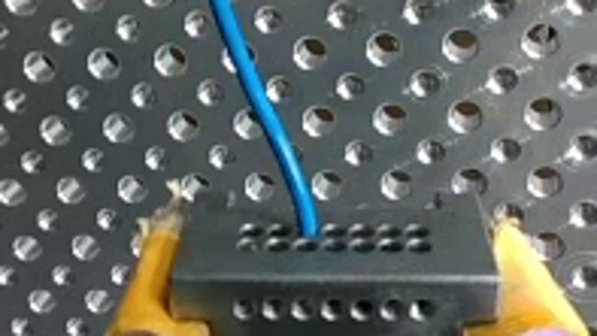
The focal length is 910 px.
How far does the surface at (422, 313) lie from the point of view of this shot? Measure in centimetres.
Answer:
Around 12.4 centimetres.
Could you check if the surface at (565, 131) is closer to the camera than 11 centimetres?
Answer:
No.
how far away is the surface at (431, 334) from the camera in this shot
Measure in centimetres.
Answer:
Around 12.4 centimetres.
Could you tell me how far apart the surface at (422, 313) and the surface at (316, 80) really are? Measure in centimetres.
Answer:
Around 13.0 centimetres.
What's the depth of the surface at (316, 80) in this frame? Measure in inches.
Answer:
Around 9.7 inches.
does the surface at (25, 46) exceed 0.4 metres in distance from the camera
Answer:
No.
